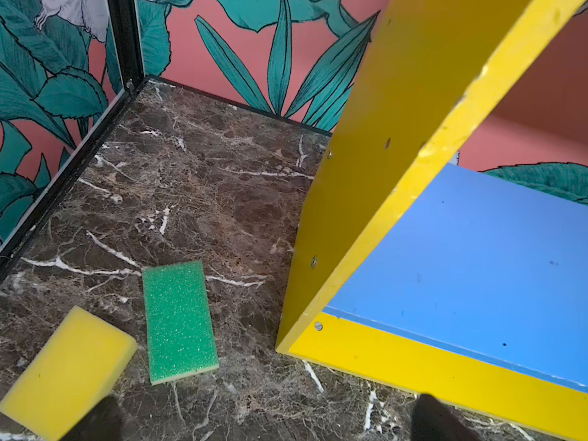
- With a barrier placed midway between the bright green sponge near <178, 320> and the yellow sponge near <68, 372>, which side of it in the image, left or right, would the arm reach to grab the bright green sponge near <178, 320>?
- right
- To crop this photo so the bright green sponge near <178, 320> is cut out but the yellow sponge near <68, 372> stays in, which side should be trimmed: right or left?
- right
